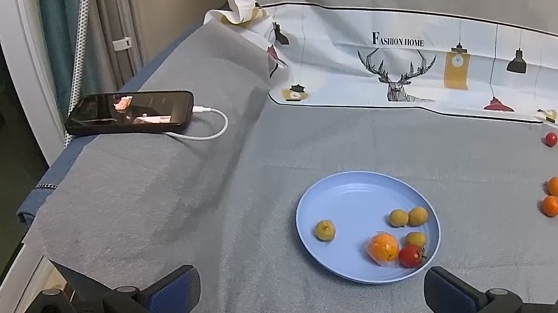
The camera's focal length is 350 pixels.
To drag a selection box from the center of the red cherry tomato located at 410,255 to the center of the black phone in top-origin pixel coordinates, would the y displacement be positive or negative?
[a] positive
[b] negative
b

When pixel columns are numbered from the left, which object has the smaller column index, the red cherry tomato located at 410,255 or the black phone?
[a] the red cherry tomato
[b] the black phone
b

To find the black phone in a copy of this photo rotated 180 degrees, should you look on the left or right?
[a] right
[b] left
a

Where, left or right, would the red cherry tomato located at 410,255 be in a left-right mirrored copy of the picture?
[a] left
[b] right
a

